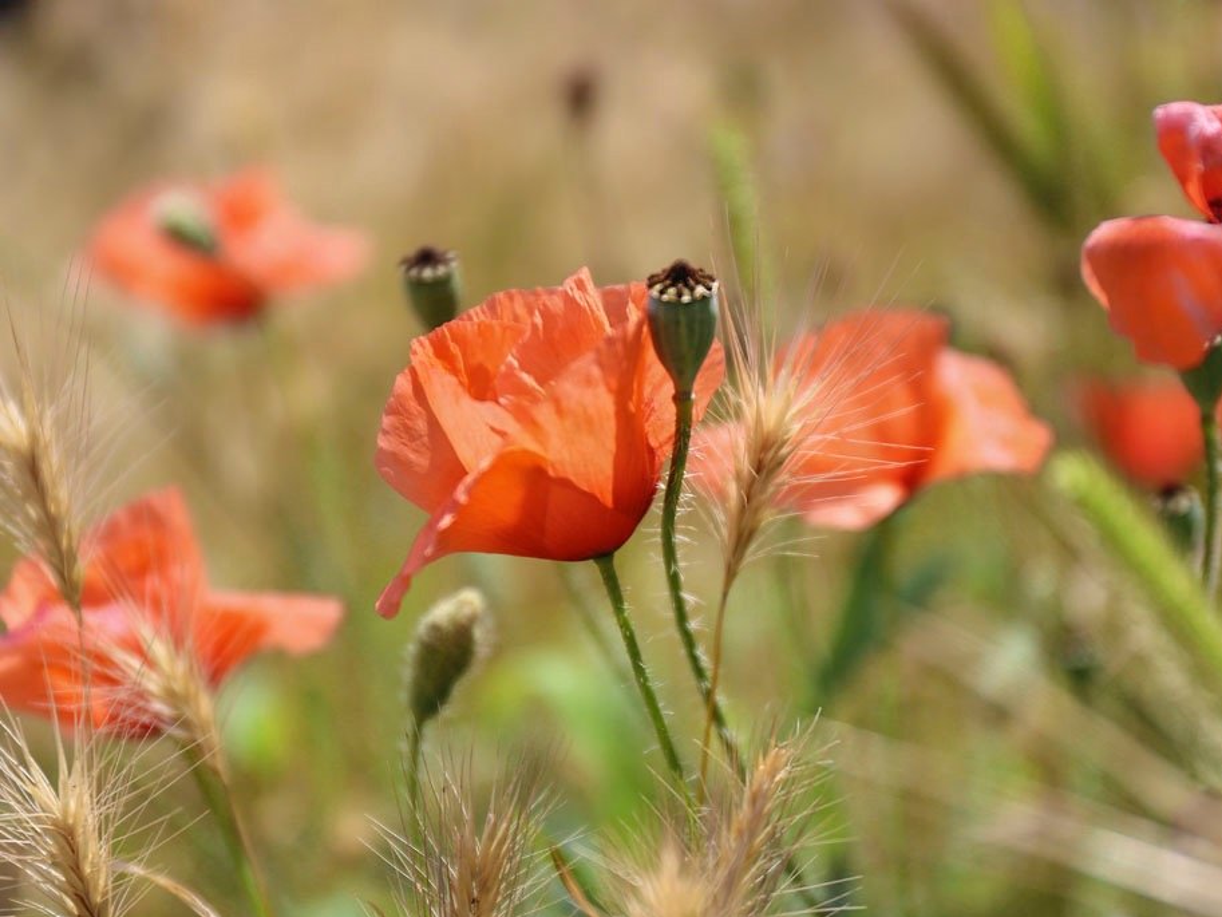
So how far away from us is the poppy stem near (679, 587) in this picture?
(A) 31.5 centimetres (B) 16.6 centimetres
(A)
